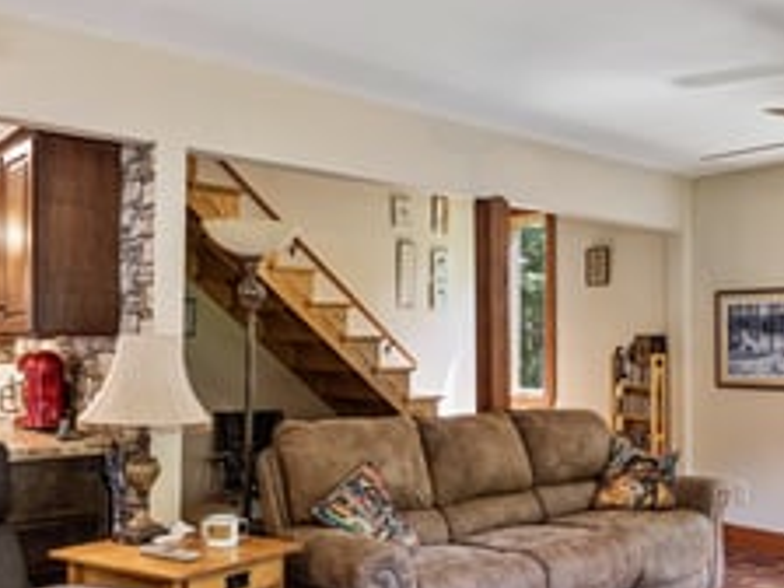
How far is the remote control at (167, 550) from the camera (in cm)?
297.9
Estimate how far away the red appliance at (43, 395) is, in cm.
398.2
